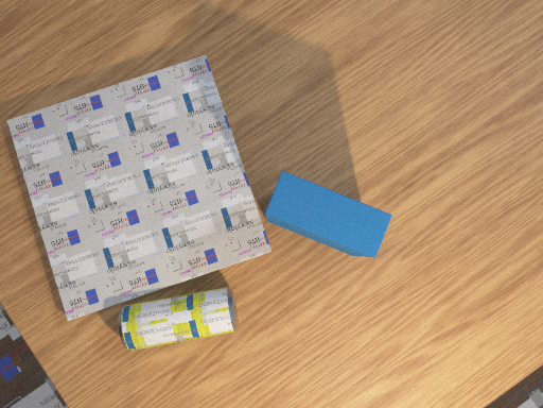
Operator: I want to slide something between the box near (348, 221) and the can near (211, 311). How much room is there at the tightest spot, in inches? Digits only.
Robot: 3.6
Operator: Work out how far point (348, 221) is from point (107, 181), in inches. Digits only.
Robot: 12.3
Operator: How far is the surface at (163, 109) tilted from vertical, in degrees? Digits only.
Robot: 90
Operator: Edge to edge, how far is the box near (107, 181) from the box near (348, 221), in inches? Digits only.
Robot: 0.2
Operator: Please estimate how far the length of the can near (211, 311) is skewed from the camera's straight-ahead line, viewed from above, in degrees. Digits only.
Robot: 80
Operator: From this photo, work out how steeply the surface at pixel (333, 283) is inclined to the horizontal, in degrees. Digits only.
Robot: 0
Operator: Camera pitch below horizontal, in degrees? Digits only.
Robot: 85
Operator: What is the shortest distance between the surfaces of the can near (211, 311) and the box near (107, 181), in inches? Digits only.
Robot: 0.2
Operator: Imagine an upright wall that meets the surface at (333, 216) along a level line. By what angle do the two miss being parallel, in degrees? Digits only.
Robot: 90
